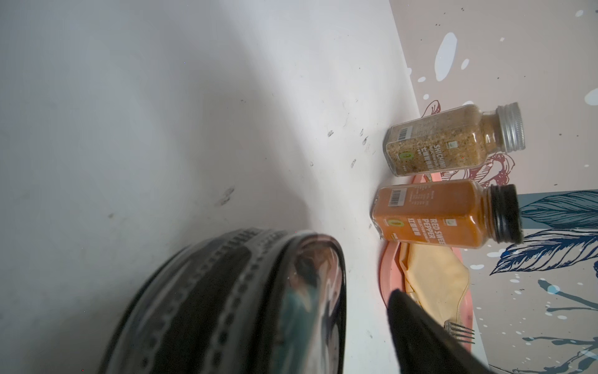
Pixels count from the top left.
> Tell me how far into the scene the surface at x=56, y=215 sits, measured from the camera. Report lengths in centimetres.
approximately 6.9 centimetres
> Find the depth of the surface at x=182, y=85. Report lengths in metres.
approximately 0.100 metres
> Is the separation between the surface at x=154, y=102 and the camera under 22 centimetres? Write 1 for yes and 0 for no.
1
